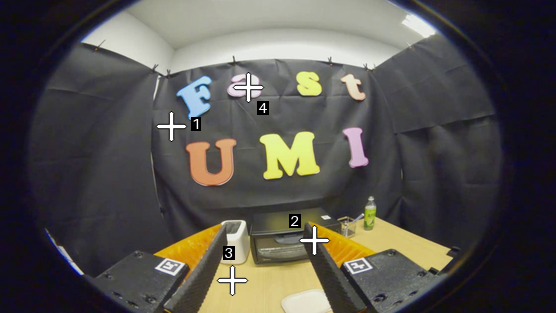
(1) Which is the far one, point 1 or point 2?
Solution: Point 1
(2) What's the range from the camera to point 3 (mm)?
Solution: Around 375 mm
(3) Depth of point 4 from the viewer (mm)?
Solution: Around 998 mm
